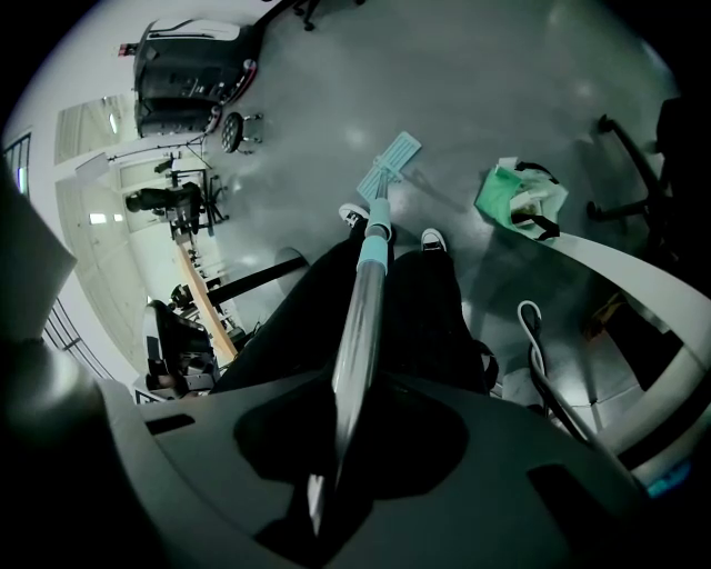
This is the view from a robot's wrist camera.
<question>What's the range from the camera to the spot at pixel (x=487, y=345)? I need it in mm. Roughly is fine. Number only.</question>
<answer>699</answer>
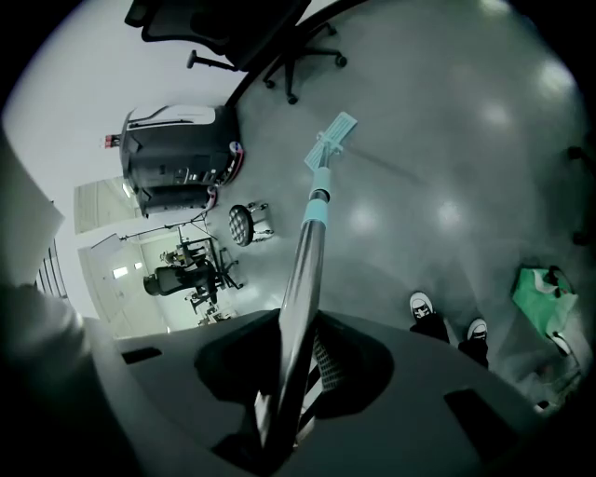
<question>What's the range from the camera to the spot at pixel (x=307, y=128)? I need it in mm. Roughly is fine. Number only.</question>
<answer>732</answer>
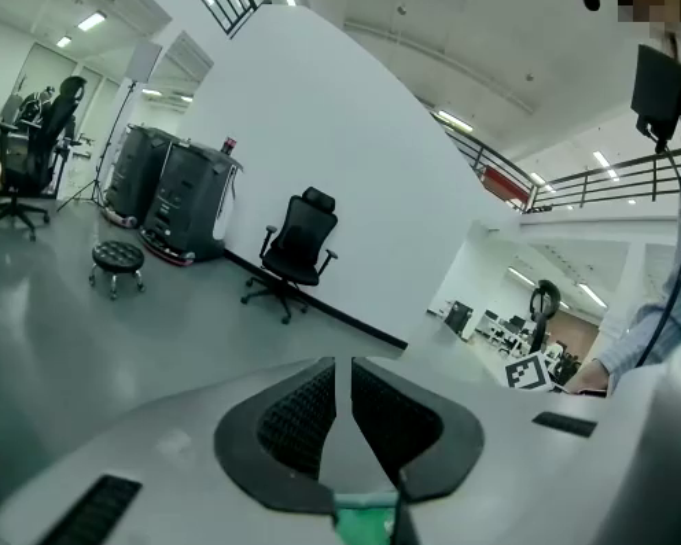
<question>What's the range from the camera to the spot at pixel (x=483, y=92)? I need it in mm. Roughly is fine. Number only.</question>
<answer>3786</answer>
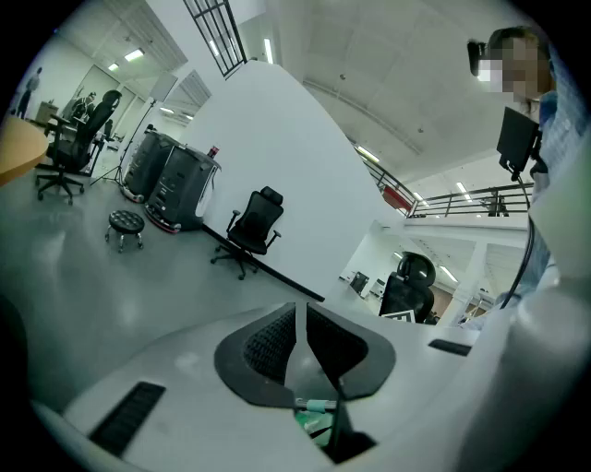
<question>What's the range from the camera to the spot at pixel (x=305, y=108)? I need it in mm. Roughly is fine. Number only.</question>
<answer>1886</answer>
